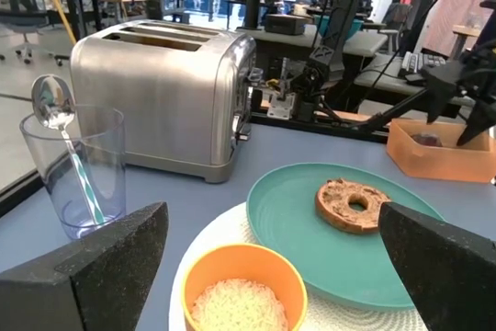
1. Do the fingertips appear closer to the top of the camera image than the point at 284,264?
Yes.
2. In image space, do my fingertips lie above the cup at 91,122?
No.
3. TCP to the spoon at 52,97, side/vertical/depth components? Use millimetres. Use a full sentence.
To touch the spoon at 52,97, the robot must shift its gripper 191 millimetres to the left, 23 millimetres up and 181 millimetres forward.
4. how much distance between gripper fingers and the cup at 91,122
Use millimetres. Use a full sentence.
The distance separating the cup at 91,122 from the fingertips is 290 millimetres.
